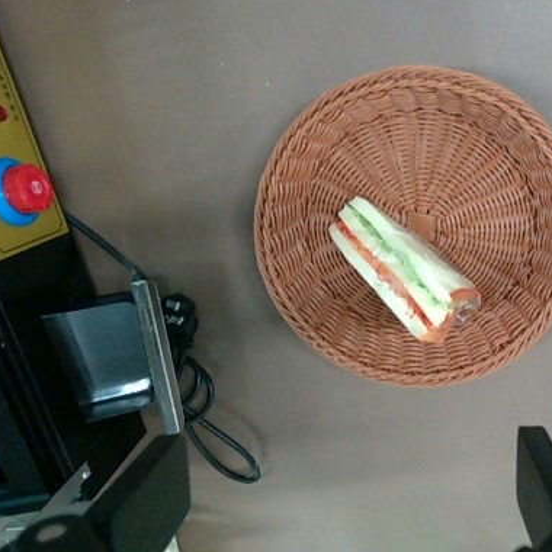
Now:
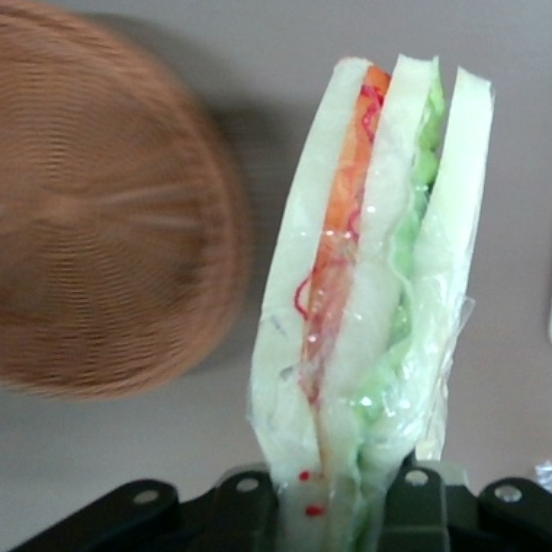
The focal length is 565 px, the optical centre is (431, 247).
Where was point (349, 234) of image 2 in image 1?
out of view
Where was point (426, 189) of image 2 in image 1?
out of view
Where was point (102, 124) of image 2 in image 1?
[445, 153]
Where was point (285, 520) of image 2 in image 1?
on the gripper
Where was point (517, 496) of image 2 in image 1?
on the gripper
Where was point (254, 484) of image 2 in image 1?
on the gripper
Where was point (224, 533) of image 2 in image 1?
on the gripper
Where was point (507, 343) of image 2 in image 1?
out of view
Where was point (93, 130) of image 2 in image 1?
[439, 159]
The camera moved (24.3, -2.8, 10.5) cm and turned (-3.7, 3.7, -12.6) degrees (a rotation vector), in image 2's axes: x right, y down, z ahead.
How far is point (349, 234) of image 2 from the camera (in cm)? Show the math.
Match in image 1: out of view, so can't triangulate
Estimated depth ≈ 12.8 cm
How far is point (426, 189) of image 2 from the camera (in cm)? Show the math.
Match in image 1: out of view, so can't triangulate
Estimated depth ≈ 13.9 cm
